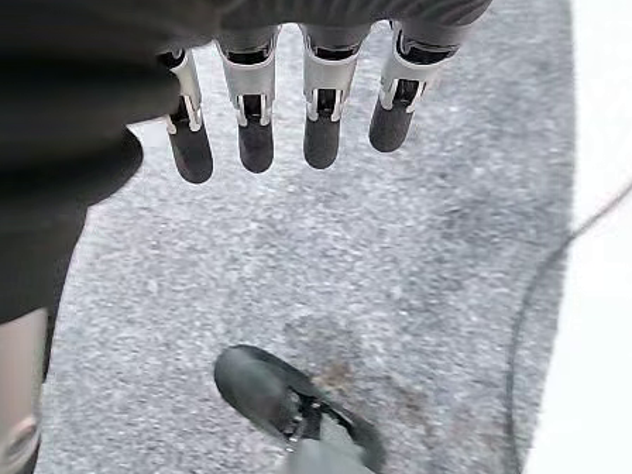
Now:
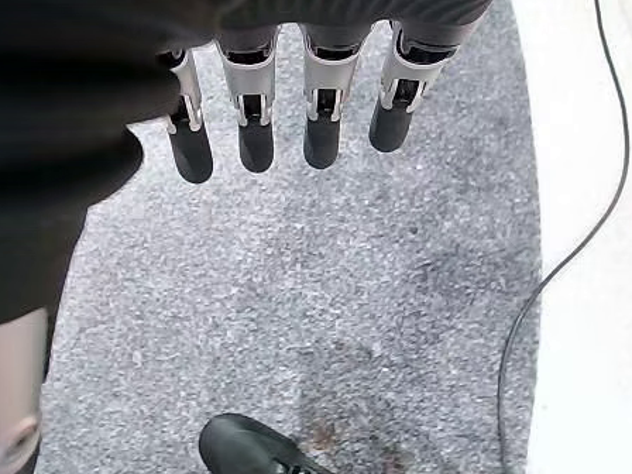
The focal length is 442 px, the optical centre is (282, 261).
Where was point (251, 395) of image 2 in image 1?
[267, 330]
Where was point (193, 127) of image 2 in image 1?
on the gripper
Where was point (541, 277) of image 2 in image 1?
[572, 229]
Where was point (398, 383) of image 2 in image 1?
[416, 326]
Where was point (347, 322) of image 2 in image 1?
[368, 264]
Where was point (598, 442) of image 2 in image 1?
[613, 396]
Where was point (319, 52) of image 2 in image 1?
on the gripper
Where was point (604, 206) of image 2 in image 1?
out of view
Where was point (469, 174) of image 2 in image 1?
[505, 119]
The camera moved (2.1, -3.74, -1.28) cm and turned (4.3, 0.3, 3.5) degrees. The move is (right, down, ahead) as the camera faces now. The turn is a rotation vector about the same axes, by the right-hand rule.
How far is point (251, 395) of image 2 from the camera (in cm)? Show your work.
Match in image 1: (267, 330)
Lens distortion: small
Corrected for the turn = (267, 330) rotated by (-4.3, -0.3, -3.5) degrees = (270, 365)
Shift in y = 365 - 395 = -30 px
Pixels from centre = 365 - 261 = 104 px
Depth = (focal length * move down - pixels from centre * move ahead) / shift = (442 * (-3.74) - 104 * (-1.28)) / (-30) = (-1653.08 - (-133.12)) / (-30) = -1519.96 / (-30) = 50.7 cm
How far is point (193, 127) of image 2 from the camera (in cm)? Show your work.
Match in image 1: it moves with the camera, so can't triangulate
Estimated depth: about 15.4 cm
